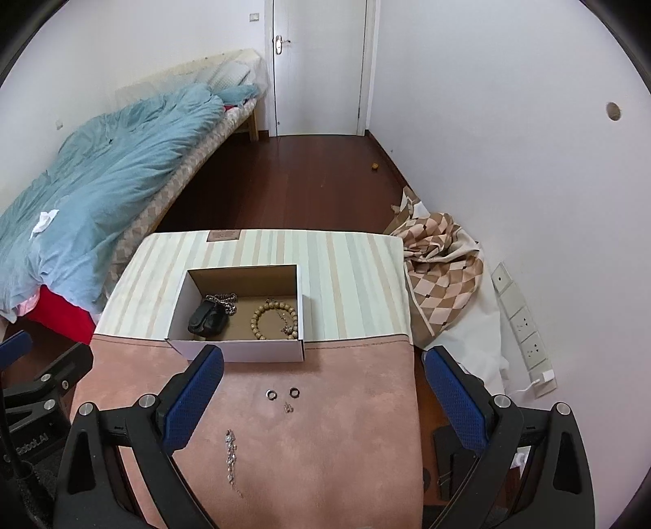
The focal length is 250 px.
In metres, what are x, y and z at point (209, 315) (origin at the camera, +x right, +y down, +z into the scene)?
(-0.160, 0.055, 0.325)

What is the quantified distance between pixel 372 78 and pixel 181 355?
2.470 meters

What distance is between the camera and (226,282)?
0.369 metres

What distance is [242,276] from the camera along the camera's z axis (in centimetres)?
36.4

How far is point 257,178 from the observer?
1.571 m

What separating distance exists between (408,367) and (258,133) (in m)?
2.482

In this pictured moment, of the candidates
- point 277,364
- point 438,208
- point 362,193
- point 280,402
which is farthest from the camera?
point 362,193

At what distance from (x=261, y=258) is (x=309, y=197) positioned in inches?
41.18

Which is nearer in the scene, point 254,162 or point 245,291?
point 245,291

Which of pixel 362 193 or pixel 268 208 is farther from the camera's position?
pixel 362 193

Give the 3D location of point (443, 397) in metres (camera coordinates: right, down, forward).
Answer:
(0.049, 0.049, 0.086)

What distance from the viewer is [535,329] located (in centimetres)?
50.5

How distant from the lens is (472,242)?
0.756 metres

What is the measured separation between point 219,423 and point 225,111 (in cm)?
169.2

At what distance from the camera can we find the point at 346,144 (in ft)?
6.651

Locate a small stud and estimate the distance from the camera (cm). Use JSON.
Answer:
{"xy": [287, 407], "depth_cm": 29.0}

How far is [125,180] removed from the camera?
0.477 m

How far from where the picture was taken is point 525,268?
558mm
